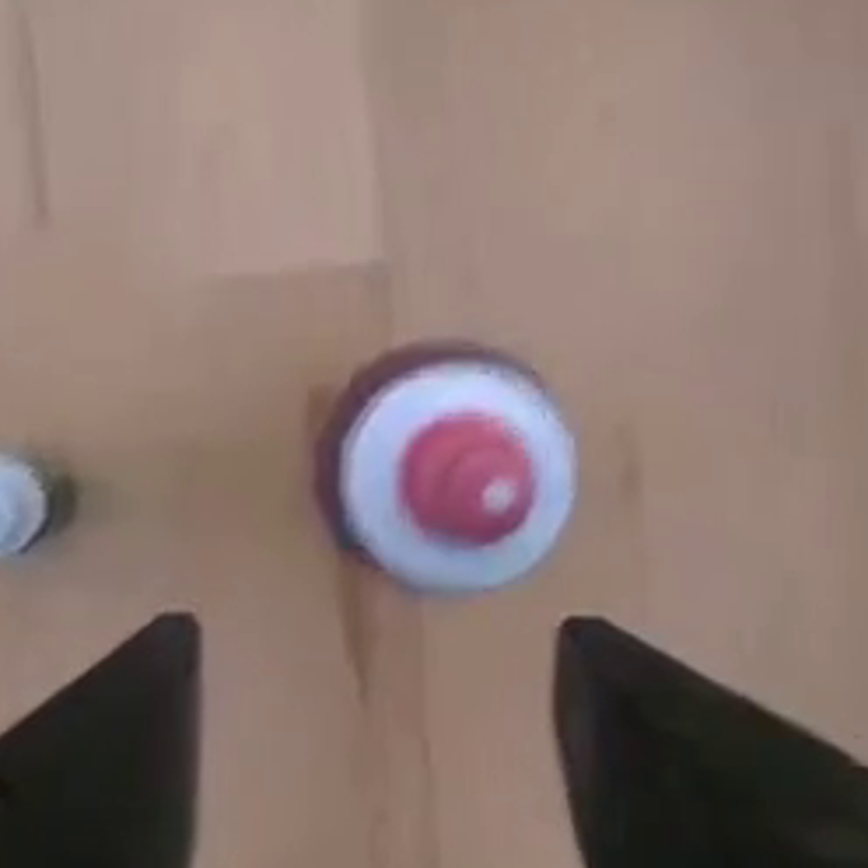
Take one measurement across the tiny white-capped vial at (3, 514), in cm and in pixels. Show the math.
Actual span ≈ 1.8 cm
Opposite edges: (3, 453), (3, 558)
Span in the image = 558 - 453 = 105 px
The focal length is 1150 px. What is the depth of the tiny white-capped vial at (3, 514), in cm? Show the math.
Distance from the camera = focal length × actual span / span in the image = 1150 × 1.8 / 105 = 19.7 cm
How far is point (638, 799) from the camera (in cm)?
9.5
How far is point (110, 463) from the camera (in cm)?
23.0
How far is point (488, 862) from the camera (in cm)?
23.3
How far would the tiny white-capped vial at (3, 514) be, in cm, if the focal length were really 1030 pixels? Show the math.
Distance from the camera = focal length × actual span / span in the image = 1030 × 1.8 / 105 = 17.7 cm
